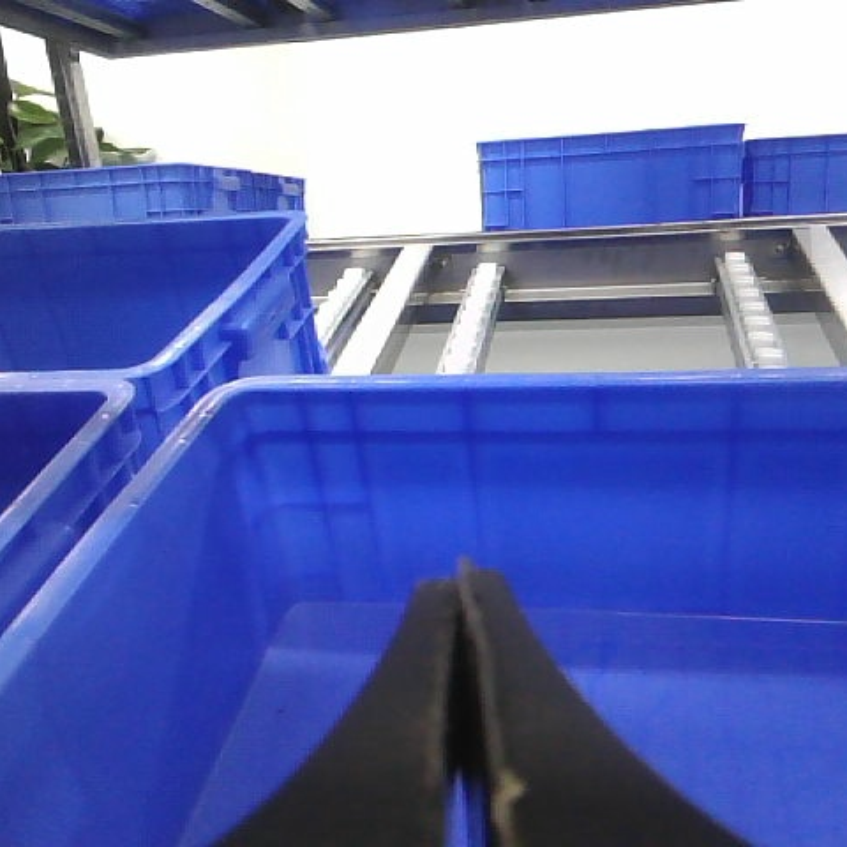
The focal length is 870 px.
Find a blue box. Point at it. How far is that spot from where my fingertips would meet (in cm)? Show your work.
Where the fingertips would meet: at (465, 641), depth ≈ 11.7 cm
Blue box: at (657, 175), depth ≈ 142.9 cm
Ahead = object depth − fingertip depth = 142.9 − 11.7 = 131.2 cm
Right of the fingertips ≈ 34.8 cm
Down from the fingertips ≈ -40.5 cm
Total distance = √(ahead² + right² + down²) = √(131.2² + 34.8² + (-40.5)²) = 141.7 cm
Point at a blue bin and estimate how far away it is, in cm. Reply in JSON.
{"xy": [756, 560], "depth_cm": 48.9}
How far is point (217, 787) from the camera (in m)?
0.445
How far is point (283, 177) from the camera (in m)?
2.011
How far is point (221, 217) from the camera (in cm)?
79.7
